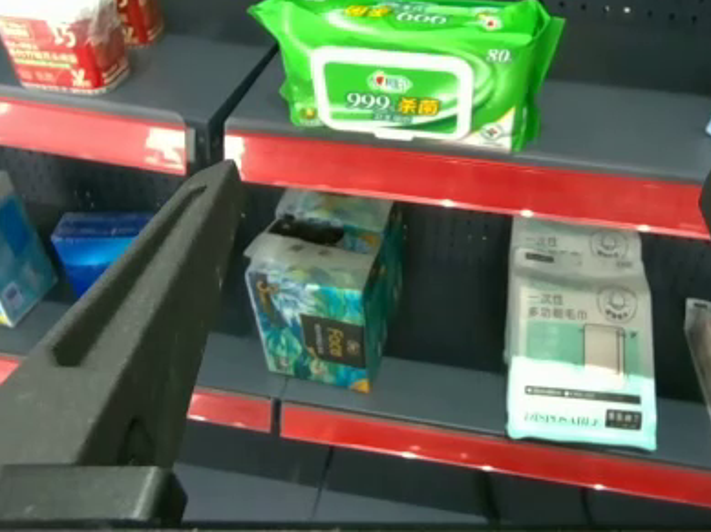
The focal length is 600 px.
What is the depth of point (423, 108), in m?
0.433
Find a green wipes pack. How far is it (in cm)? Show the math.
Location: (413, 66)
Edges: (284, 61), (544, 75)
Size in pixels = sqrt((544 - 284)**2 + (75 - 61)**2) = 260 px
Actual size ~ 18.6 cm
Depth = focal length * actual size / size in pixels = 600 * 18.6 / 260 = 42.9 cm
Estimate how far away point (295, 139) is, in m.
0.464
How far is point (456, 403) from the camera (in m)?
0.726
